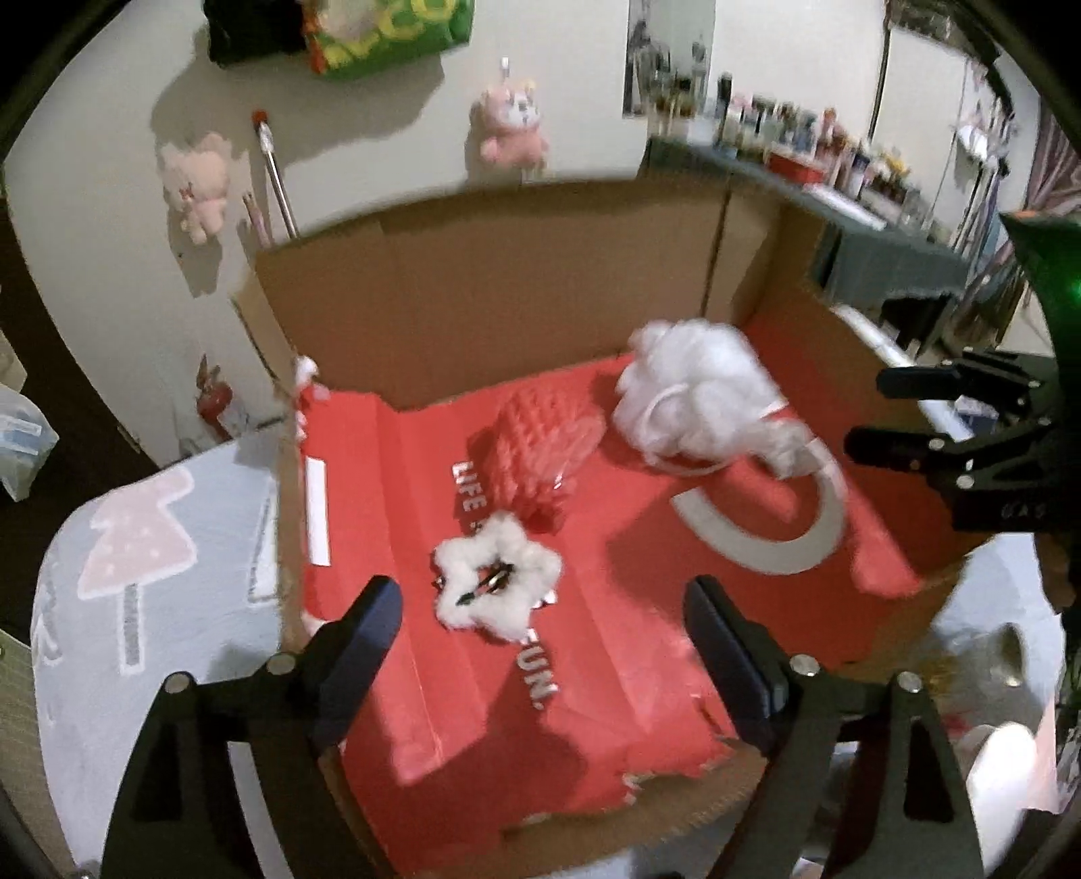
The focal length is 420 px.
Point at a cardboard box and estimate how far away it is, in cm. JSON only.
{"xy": [433, 300], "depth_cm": 21.3}
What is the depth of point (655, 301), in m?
0.267
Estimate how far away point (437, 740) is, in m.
0.145
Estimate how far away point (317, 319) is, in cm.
19.0
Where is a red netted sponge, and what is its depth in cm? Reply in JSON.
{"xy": [546, 431], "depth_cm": 19.1}
